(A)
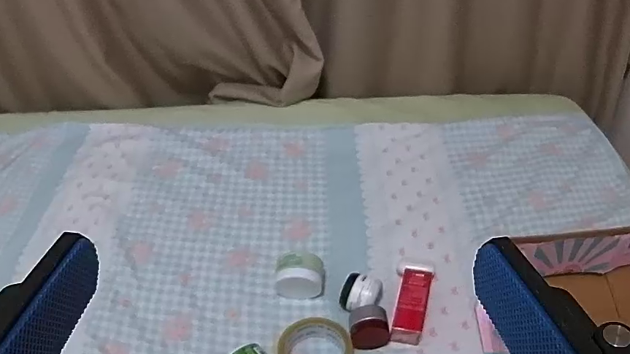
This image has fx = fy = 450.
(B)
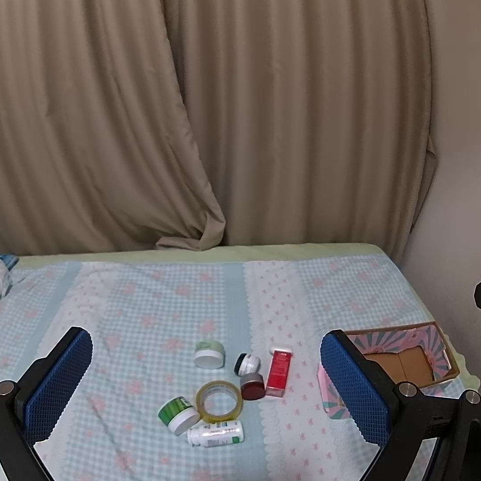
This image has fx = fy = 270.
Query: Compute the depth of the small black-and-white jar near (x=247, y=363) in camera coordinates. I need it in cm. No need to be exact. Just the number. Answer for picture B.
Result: 56
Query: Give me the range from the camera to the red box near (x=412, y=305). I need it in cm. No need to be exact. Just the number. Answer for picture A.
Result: 54
